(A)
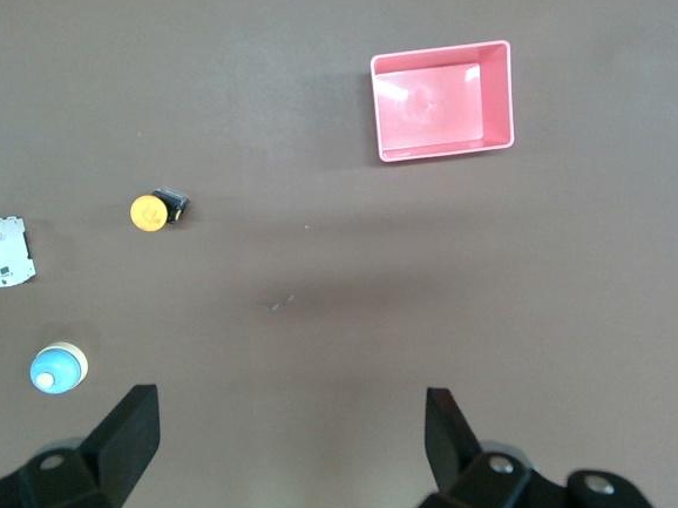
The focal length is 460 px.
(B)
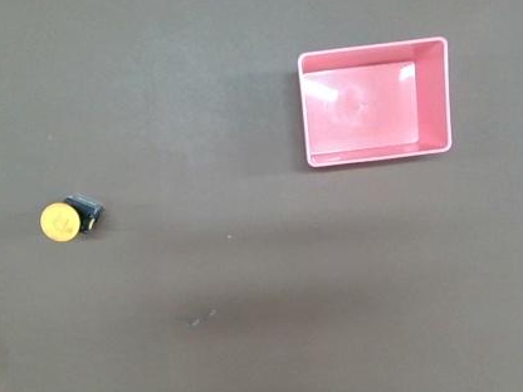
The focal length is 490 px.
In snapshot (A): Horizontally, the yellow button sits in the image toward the left.
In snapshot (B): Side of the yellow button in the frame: left.
